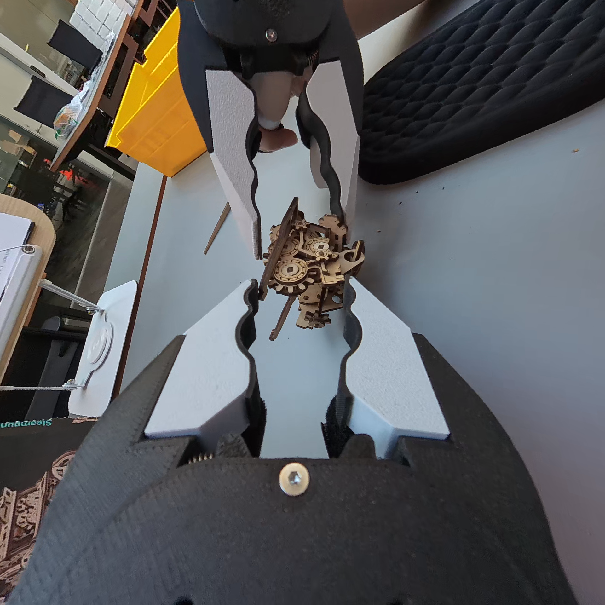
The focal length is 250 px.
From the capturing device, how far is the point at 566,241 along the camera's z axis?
0.14 metres

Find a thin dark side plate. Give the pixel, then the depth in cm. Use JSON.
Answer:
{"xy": [278, 249], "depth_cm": 15.0}

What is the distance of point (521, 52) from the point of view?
167 millimetres

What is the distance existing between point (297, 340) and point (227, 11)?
0.684ft

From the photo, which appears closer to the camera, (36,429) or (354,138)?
(354,138)

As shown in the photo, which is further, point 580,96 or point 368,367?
point 580,96

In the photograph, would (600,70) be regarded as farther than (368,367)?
Yes

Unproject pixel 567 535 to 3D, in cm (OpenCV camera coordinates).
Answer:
(11.8, 10.4, 11.3)

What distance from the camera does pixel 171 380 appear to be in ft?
0.25

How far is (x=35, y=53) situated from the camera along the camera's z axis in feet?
12.16

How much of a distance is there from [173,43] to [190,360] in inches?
25.21

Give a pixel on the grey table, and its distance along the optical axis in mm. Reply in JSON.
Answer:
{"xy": [491, 294], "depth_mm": 155}

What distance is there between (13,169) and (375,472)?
5621 millimetres

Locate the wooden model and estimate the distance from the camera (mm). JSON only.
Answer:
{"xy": [311, 271], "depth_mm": 148}

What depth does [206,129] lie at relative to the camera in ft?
0.46

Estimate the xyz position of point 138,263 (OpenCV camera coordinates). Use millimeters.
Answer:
(-307, -73, 474)

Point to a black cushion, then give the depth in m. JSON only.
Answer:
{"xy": [484, 91], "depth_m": 0.173}

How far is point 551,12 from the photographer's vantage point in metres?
0.16

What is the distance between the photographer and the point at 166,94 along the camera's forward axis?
0.35 m

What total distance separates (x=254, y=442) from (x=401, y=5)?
39.6 centimetres

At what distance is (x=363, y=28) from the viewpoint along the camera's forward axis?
22.4 cm
